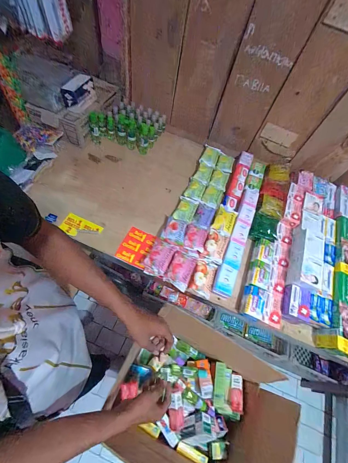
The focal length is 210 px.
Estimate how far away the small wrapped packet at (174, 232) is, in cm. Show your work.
Opposite edges: (179, 220), (169, 243)
True size ≈ 7.6 cm
Size in pixels = √((179 − 169)² + (243 − 220)²) = 25 px
Depth = focal length × true size / size in pixels = 210 × 7.6 / 25 = 63.8 cm
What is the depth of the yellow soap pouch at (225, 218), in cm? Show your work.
Opposite edges: (221, 204), (211, 230)
True size ≈ 9.2 cm
Size in pixels = √((221 − 211)² + (230 − 204)²) = 28 px
Depth = focal length × true size / size in pixels = 210 × 9.2 / 28 = 69.0 cm
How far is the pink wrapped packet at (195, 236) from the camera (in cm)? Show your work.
Opposite edges: (198, 226), (191, 250)
True size ≈ 7.7 cm
Size in pixels = √((198 − 191)² + (250 − 226)²) = 25 px
Depth = focal length × true size / size in pixels = 210 × 7.7 / 25 = 64.7 cm
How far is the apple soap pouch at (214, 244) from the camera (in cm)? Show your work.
Opposite edges: (220, 232), (209, 261)
True size ≈ 9.5 cm
Size in pixels = √((220 − 209)² + (261 − 232)²) = 31 px
Depth = focal length × true size / size in pixels = 210 × 9.5 / 31 = 64.4 cm
